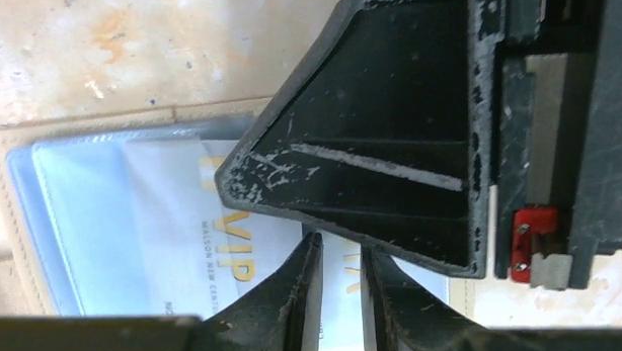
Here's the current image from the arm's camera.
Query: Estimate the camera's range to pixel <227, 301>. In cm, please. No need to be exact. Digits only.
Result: 16
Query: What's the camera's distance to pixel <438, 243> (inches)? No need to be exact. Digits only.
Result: 4
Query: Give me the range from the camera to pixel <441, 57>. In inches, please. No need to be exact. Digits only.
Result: 3
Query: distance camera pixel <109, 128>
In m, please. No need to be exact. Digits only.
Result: 0.14
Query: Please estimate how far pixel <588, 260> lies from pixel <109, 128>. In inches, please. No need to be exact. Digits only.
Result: 5
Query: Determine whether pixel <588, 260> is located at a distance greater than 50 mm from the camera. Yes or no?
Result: Yes
